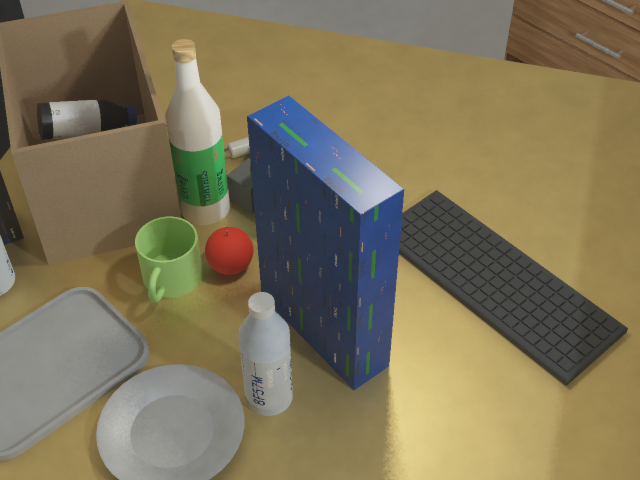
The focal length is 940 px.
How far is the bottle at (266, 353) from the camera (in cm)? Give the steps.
Real size ≈ 6.0 cm
Edge pixels: (240, 355), (290, 352)
Size in the image = sqrt((290 - 240)^2 + (355 - 352)^2) = 50 px
Distance = focal length * real size / size in the image = 940 * 6.0 / 50 = 112.8 cm
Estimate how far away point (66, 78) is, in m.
1.500
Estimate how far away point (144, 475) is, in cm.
113.1
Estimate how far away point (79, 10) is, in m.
1.425
